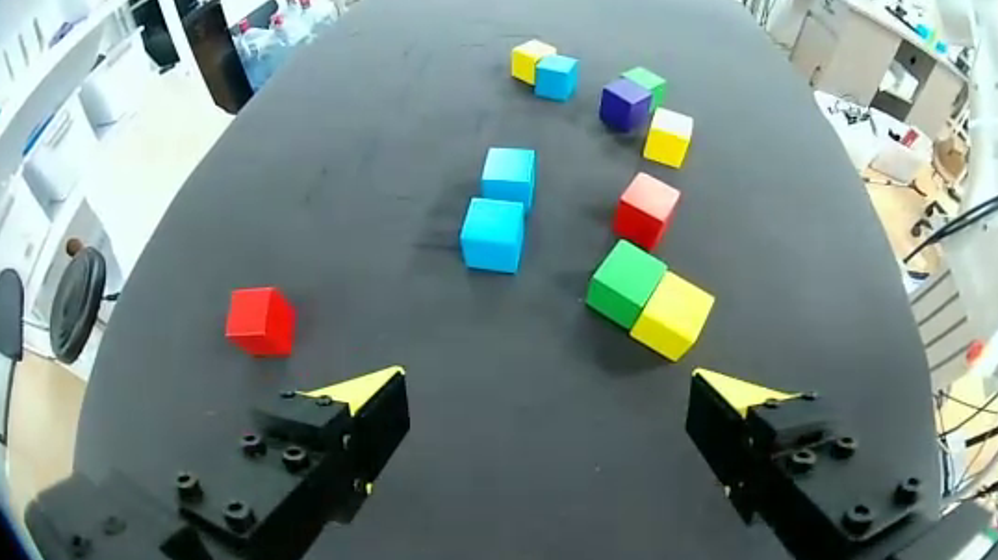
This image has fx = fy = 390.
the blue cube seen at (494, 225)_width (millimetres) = 33
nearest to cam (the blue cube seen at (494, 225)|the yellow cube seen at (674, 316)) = yellow cube
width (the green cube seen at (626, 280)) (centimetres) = 3
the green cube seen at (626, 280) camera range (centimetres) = 19
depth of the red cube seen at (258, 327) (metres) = 0.16
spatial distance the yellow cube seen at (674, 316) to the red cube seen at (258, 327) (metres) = 0.22
